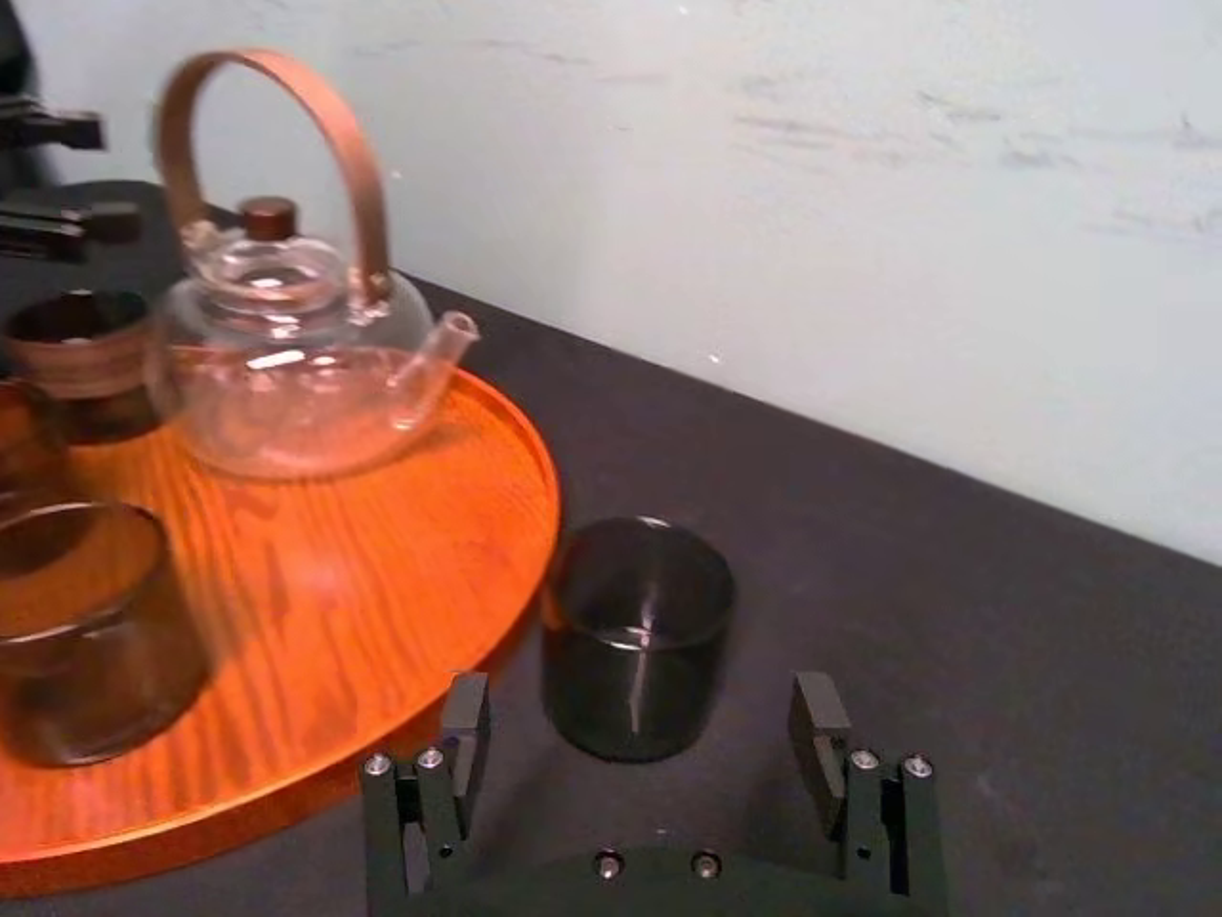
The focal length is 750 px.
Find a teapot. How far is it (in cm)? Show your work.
Position in the image: (298, 362)
Endpoints: (305, 476), (325, 83)
Apparent size = sqrt((325 - 305)^2 + (476 - 83)^2) = 394 px
Physical size ≈ 17.4 cm
Depth = focal length * physical size / apparent size = 750 * 17.4 / 394 = 33.1 cm
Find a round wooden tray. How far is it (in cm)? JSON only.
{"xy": [340, 593], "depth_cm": 31.3}
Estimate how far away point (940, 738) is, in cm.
27.5
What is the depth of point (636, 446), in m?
0.428
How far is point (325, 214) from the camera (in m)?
0.669
